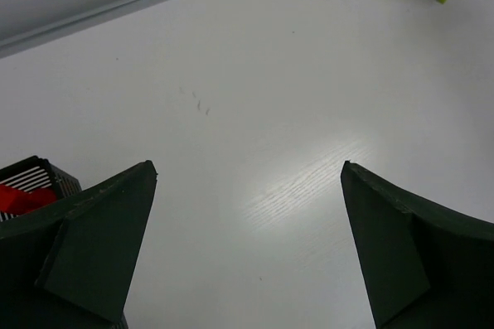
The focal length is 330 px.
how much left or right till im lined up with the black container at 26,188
I'd say 10.9in left.

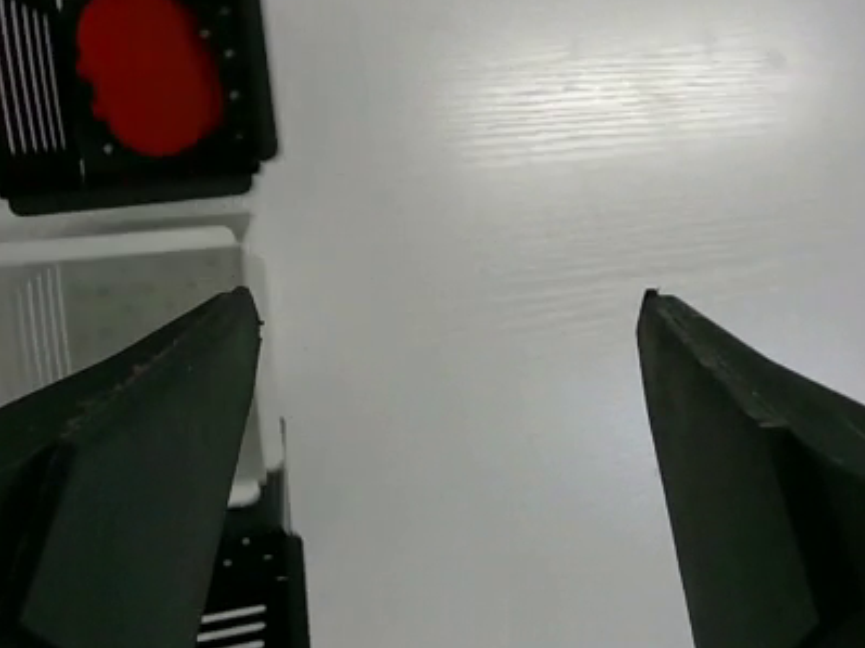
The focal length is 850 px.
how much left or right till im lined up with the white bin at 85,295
I'd say 4.5in left.

